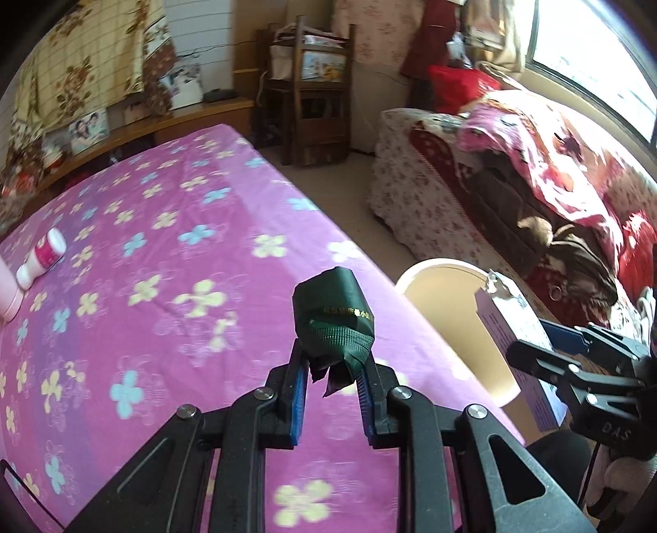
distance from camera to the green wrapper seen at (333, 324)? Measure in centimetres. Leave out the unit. 10.0
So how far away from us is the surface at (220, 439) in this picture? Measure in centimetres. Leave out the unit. 6.4
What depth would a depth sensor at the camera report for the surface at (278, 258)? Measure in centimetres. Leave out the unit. 25.9
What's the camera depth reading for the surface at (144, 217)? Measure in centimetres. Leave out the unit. 29.0
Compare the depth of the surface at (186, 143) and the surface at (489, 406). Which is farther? surface at (186, 143)
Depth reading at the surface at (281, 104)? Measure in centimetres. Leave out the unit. 121.5
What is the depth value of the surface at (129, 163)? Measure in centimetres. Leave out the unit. 42.4
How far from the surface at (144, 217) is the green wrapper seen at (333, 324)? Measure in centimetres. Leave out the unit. 35.0
